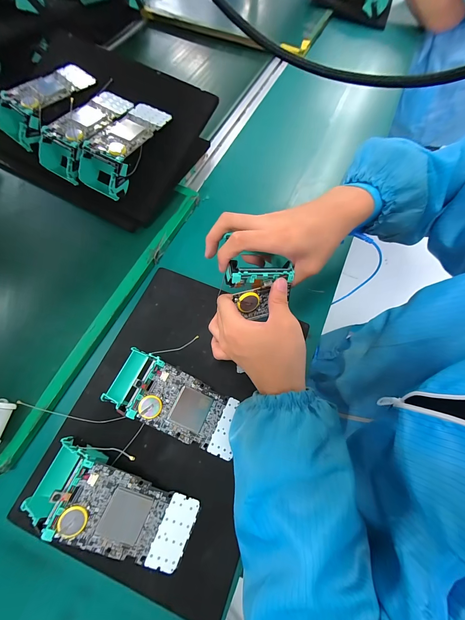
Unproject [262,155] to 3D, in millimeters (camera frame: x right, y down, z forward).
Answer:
(88, -460, 736)

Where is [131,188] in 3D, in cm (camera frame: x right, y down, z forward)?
(-16.4, -19.7, 40.2)

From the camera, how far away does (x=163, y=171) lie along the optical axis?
1.369 ft

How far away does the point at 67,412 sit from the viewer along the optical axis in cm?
30.9

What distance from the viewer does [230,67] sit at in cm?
73.2

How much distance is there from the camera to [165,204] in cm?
43.4

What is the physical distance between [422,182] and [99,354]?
0.42 meters

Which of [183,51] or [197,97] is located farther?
[183,51]

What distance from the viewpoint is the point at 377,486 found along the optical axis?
24.6 cm

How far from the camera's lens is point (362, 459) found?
0.880 feet

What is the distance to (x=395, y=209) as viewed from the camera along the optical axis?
0.27m

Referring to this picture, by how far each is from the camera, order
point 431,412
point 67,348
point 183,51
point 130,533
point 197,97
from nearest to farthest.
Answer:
point 431,412
point 130,533
point 67,348
point 197,97
point 183,51

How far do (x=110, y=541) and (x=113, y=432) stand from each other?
10.1 cm

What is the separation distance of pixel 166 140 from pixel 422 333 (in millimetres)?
457

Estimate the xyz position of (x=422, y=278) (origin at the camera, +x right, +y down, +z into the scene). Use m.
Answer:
(0.440, -0.074, 0.575)

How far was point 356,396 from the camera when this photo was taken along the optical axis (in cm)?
34.3

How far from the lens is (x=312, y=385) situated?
40.5cm

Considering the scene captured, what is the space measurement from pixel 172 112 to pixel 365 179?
0.34 meters

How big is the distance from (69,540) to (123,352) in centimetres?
19.2

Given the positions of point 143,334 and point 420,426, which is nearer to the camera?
point 420,426

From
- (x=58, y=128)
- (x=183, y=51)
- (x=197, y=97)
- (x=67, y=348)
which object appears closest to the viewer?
(x=67, y=348)

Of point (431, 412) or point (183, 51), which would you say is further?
point (183, 51)

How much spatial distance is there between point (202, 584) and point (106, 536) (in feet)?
0.40
